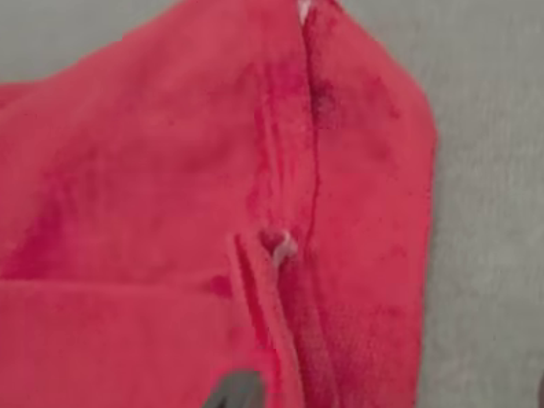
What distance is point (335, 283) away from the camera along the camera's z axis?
0.197 m

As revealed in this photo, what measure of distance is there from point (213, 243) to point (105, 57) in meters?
0.081

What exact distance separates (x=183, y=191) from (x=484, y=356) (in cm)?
11.3

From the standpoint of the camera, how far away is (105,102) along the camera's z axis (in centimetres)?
24.4

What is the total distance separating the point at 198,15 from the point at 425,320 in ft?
0.447

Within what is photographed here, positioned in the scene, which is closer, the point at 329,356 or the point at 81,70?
the point at 329,356

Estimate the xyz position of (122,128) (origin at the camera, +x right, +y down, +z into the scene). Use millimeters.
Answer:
(-49, -25, 242)

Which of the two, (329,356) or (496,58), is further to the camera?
(496,58)

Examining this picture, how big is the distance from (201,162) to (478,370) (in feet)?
0.380

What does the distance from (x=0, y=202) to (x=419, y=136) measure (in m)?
0.138

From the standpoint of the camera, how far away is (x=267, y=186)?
227 mm

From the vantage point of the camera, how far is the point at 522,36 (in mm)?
258

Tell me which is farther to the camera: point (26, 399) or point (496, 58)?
point (496, 58)

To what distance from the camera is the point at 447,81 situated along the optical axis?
0.252 m

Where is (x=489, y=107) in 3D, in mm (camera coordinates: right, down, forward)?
(77, -34, 237)

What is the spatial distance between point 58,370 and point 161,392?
0.095ft

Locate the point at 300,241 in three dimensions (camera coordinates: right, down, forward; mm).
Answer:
(9, 12, 208)

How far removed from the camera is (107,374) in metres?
0.181

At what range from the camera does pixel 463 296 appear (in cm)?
19.2

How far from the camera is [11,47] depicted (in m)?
0.366

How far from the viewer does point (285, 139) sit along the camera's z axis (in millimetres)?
232
